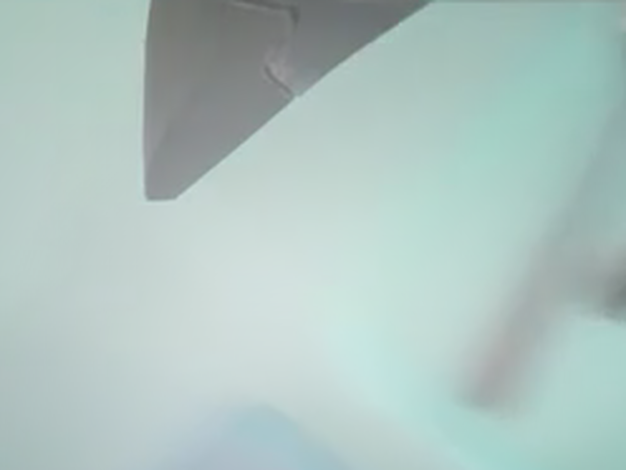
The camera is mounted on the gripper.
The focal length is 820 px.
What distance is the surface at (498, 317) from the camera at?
Around 29.5 cm.
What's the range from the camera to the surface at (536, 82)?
Around 29.1 cm.
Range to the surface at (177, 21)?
Around 7.7 cm.
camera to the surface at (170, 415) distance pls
Around 29.5 cm.
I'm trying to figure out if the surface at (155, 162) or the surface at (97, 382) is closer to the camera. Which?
The surface at (155, 162).
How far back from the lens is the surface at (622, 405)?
Around 29.7 cm.
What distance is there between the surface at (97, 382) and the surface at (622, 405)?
Around 18.1 cm.
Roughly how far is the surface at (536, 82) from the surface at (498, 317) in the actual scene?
Around 7.8 cm.
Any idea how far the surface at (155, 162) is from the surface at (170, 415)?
Around 21.8 cm.
